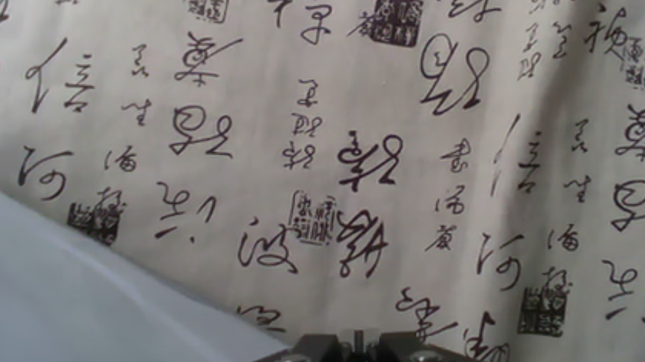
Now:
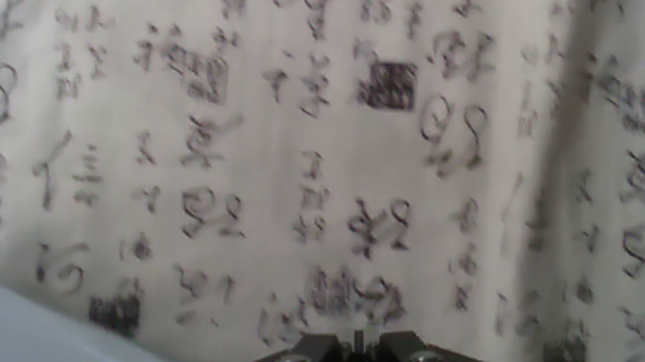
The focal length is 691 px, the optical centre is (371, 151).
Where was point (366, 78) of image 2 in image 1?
[370, 11]
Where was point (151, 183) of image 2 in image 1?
[143, 96]
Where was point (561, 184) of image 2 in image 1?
[557, 131]
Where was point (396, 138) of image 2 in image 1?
[396, 73]
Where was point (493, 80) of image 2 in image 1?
[499, 23]
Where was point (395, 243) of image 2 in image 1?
[384, 177]
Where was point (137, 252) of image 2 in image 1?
[122, 163]
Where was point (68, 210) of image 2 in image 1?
[57, 116]
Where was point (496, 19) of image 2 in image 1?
out of view
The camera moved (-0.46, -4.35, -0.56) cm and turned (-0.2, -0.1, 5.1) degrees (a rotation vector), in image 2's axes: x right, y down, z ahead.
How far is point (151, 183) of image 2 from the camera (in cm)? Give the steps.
In image 1: (143, 96)
Lens distortion: small
With the camera's turn undone = (143, 96) rotated by (0.2, 0.1, -5.1) degrees = (140, 114)
Disparity in y = 114 - 183 = -69 px
Pixels from centre = 114 - 151 = -37 px
Depth = (focal length * move down - pixels from centre * move ahead) / disparity = (691 * (-4.35) - (-37) * (-0.56)) / (-69) = (-3005.85 - 20.72) / (-69) = -3026.57 / (-69) = 43.9 cm
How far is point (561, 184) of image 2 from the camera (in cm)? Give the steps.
In image 1: (557, 131)
Lens distortion: small
With the camera's turn undone = (557, 131) rotated by (0.2, 0.1, -5.1) degrees = (556, 112)
Disparity in y = 112 - 184 = -72 px
Pixels from centre = 112 - 151 = -39 px
Depth = (focal length * move down - pixels from centre * move ahead) / disparity = (691 * (-4.35) - (-39) * (-0.56)) / (-72) = (-3005.85 - 21.84) / (-72) = -3027.69 / (-72) = 42.1 cm
